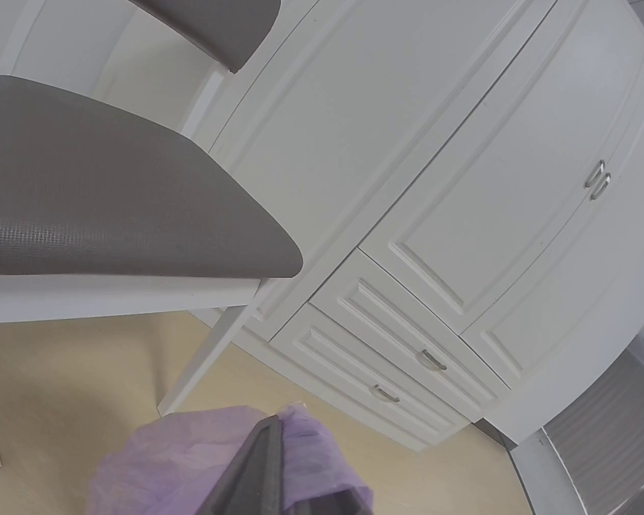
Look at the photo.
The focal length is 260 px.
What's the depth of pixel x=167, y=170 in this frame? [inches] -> Approximately 9 in
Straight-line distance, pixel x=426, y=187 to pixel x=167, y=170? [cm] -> Approximately 52 cm
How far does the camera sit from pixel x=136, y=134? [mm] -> Approximately 262 mm
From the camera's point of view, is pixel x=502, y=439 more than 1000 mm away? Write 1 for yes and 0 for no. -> 1
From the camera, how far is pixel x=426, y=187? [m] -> Approximately 0.57 m
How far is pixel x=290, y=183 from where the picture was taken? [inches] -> Approximately 22 in
